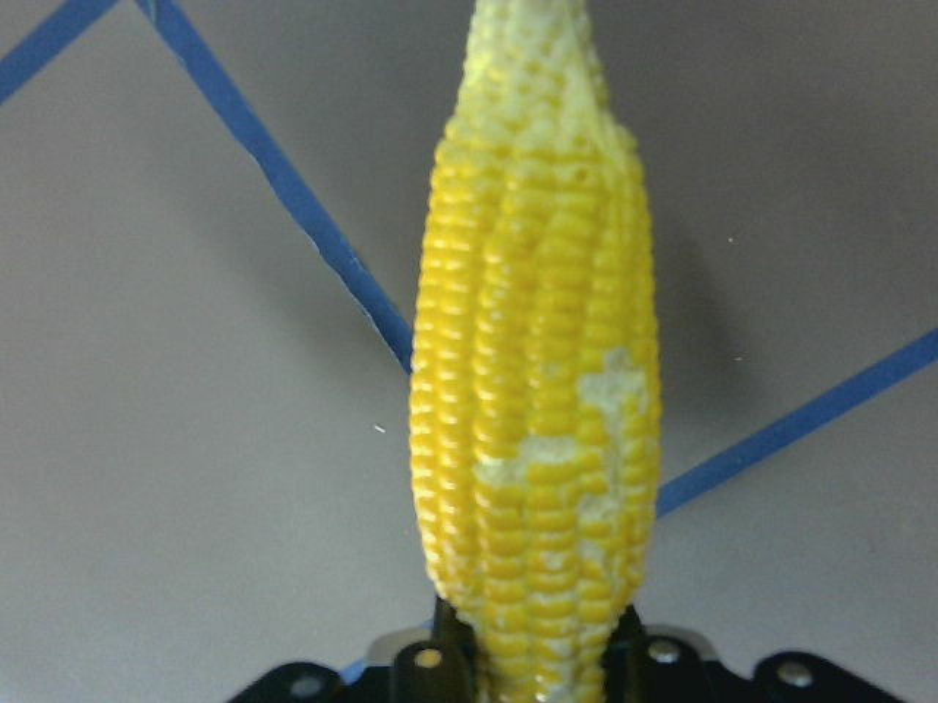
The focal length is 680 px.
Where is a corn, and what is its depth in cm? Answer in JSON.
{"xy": [535, 409], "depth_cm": 11.3}
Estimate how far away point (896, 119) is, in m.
0.19
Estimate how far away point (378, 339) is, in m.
0.21
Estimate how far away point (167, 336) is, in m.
0.22
